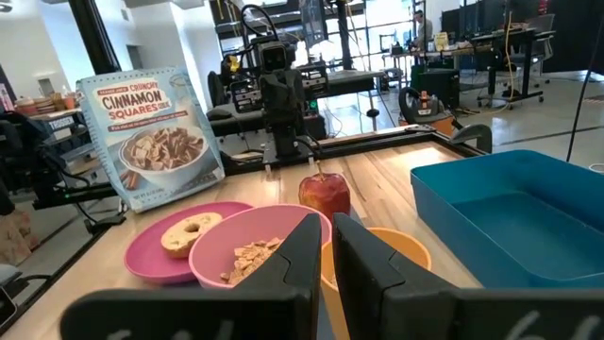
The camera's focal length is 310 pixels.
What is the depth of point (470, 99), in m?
4.585
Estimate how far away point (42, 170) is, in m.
0.724
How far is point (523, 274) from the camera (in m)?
0.246
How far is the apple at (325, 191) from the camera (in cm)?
41.9
